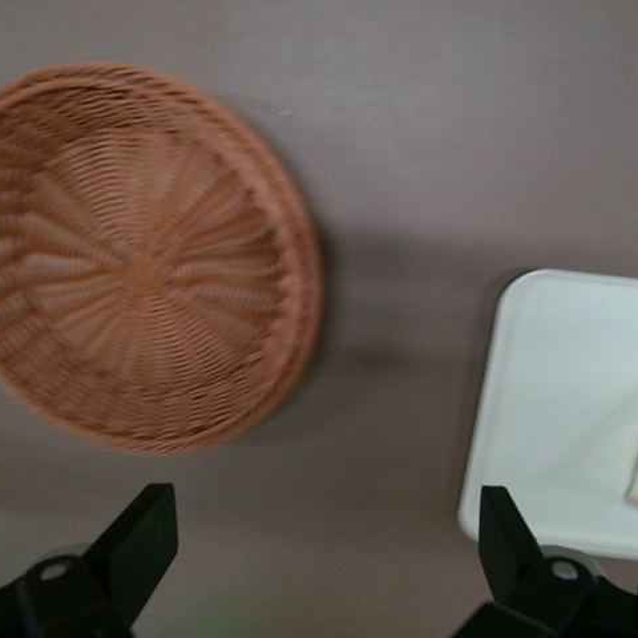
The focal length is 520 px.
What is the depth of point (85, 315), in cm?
43.6
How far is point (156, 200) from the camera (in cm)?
40.1
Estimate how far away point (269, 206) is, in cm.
35.3
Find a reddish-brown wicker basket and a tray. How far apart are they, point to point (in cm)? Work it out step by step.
Reddish-brown wicker basket: pixel (128, 253), depth ~ 41.7 cm
Tray: pixel (566, 399), depth ~ 44.9 cm
Difference across the image ~ 38.8 cm
Depth difference = 44.9 - 41.7 = 3.2 cm
Distance = sqrt(difference across the image**2 + depth difference**2) = sqrt(38.8**2 + 3.2**2) = 38.9 cm
